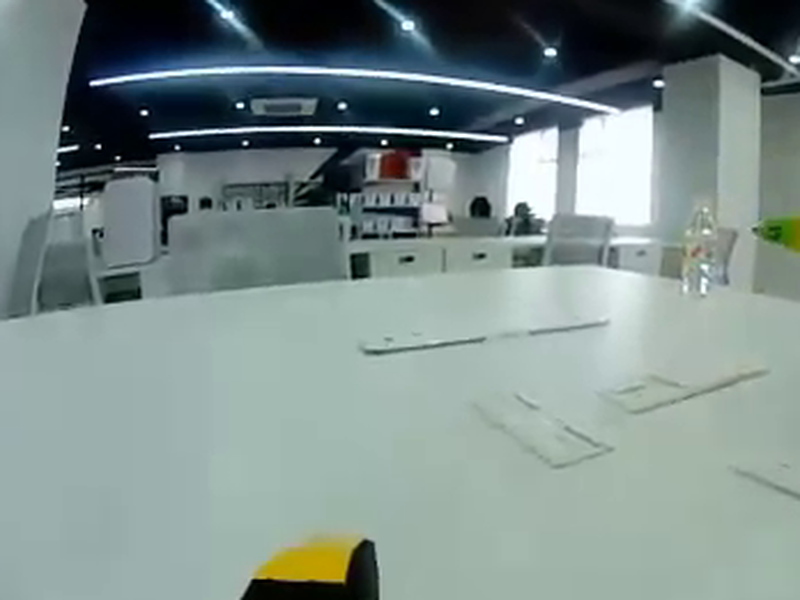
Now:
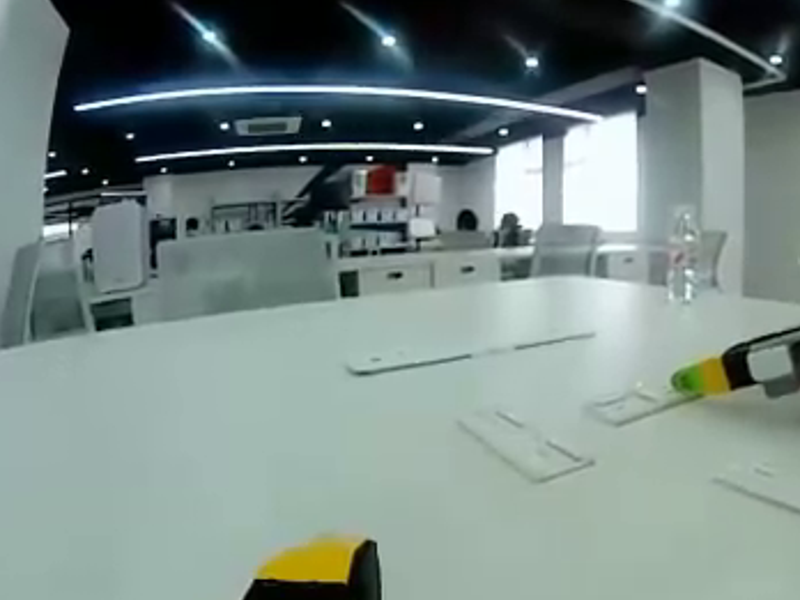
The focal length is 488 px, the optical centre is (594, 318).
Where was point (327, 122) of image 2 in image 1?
[343, 105]
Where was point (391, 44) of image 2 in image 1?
[410, 29]
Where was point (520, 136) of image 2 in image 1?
[536, 126]
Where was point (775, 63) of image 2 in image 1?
[795, 62]
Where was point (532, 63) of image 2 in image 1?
[550, 53]
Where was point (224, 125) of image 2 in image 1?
[239, 104]
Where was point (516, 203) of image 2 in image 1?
[528, 192]
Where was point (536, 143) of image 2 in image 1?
[551, 133]
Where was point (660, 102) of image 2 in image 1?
[678, 97]
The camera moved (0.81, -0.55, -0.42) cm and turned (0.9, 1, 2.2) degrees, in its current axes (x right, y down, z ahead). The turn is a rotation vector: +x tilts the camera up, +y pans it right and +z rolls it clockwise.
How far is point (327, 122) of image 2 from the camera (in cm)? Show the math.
In image 1: (343, 105)
Lens distortion: too large to triangulate
Depth ~ 522.8 cm
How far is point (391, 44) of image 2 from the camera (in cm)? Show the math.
In image 1: (410, 29)
Lens distortion: too large to triangulate
Depth ~ 361.0 cm
